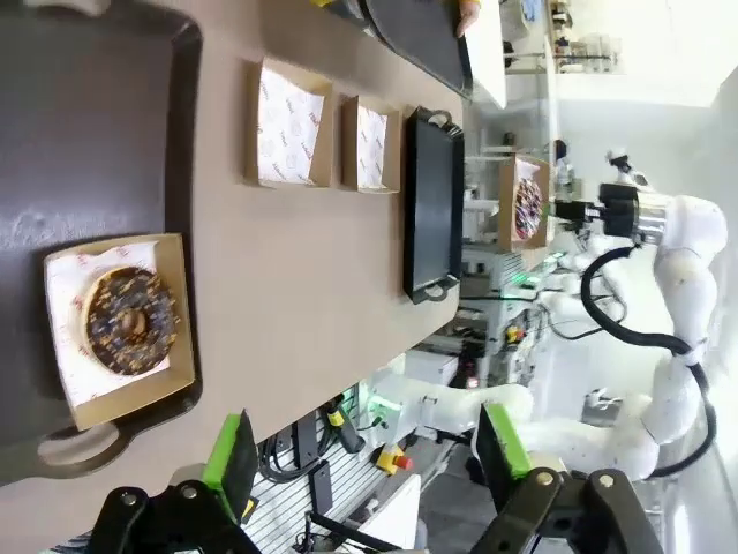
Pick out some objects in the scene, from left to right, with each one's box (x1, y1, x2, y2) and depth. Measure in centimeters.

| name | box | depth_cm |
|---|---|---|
| large dark baking tray | [0, 0, 202, 485] | 28.1 |
| chocolate donut | [83, 267, 178, 375] | 30.9 |
| red emergency stop button | [393, 455, 413, 470] | 110.2 |
| black rectangular tray | [404, 107, 465, 304] | 88.0 |
| sprinkled donut | [514, 179, 542, 240] | 59.0 |

